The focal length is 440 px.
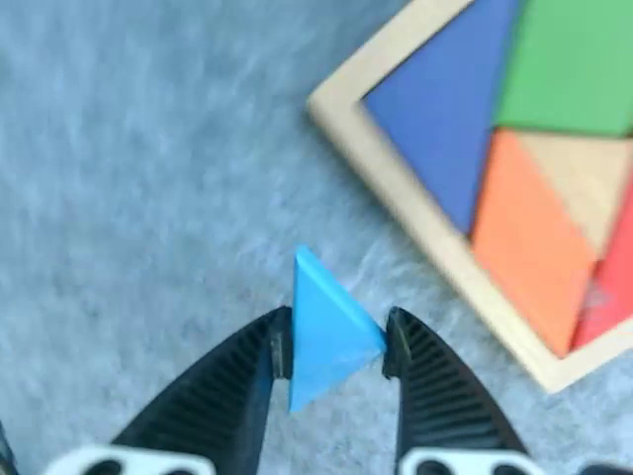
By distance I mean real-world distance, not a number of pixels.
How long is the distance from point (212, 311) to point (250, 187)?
0.045 meters

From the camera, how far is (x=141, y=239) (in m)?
0.139

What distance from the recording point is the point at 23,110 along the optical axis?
127 millimetres

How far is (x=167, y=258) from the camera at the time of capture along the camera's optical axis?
0.141 meters

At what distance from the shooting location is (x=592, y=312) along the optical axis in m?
0.135

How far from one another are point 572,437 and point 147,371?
0.153 metres

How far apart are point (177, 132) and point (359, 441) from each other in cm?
12.4

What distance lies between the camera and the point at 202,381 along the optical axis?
0.308 ft

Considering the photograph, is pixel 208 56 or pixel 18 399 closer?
pixel 208 56

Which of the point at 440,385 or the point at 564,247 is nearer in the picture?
the point at 440,385

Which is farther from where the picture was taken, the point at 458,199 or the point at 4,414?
the point at 4,414

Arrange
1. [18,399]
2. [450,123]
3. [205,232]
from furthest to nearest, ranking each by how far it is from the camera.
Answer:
[18,399] → [205,232] → [450,123]

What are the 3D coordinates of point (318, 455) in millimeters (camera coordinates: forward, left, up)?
(167, 3, -81)

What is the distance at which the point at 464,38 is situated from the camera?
109mm

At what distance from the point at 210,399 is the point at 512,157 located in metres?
0.095

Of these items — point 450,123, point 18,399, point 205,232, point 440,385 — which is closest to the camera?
point 440,385

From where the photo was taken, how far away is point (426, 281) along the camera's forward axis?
0.143m

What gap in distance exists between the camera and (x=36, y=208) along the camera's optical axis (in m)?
0.136

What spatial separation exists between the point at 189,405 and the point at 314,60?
90 millimetres

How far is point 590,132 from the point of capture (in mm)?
116

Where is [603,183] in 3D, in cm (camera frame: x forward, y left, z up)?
(12.1, -7.4, 1.5)

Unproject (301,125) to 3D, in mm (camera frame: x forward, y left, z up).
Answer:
(127, 8, 32)
